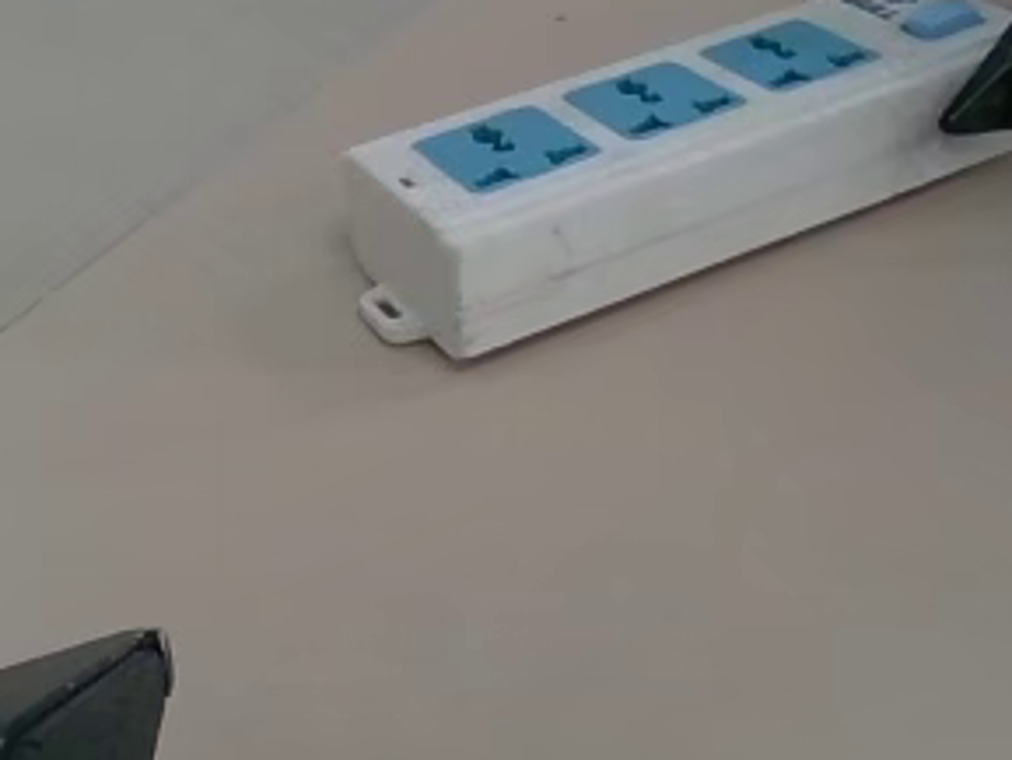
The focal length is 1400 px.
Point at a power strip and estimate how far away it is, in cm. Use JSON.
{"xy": [509, 218], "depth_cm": 29.3}
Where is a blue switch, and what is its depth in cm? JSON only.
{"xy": [936, 19], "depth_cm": 34.0}
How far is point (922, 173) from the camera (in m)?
0.339
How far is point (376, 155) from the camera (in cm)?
31.8
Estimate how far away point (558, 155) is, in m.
0.308
